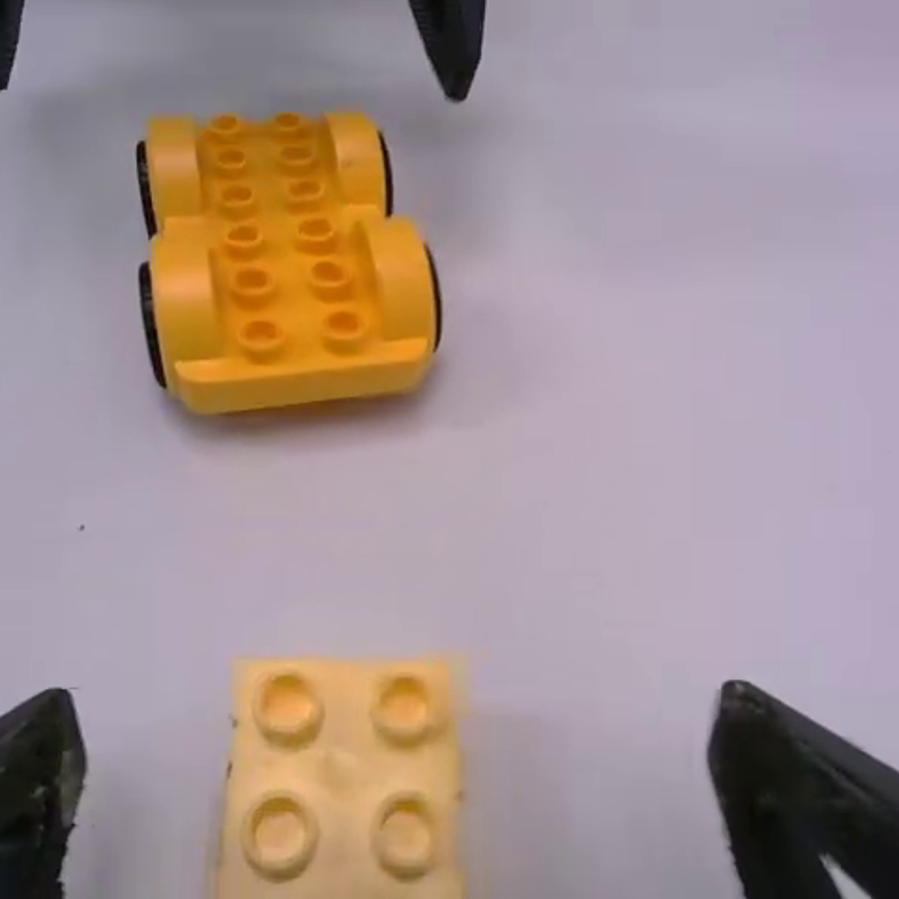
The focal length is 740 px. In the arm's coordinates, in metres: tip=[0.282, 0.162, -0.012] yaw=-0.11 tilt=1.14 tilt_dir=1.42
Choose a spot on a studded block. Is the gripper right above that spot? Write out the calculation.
Studded block: at (345, 776)
Spot straight below the gripper: (395, 742)
Offset right in the image ≈ -0.006 m
Offset up in the image ≈ -0.005 m
Image right, in the arm's axes = (cos(yaw), sin(yaw)) = (cos(-0.11), sin(-0.11)) = (0.994, -0.110)
Image up, in the arm's axes = (-sin(yaw), cos(yaw)) = (0.110, 0.994)
Move = offset right * image right + offset up * image up = -0.006 * (0.994, -0.110) + (-0.005) * (0.110, 0.994) = (-0.007, -0.004) m
Target = tip + move = (0.282, 0.162) + (-0.007, -0.004) = (0.275, 0.158) m
Distance to move = sqrt((-0.007)^2 + (-0.004)^2) = 0.008 m
Lined up (within 0.02 m)? 0.008 < 0.02, so yes
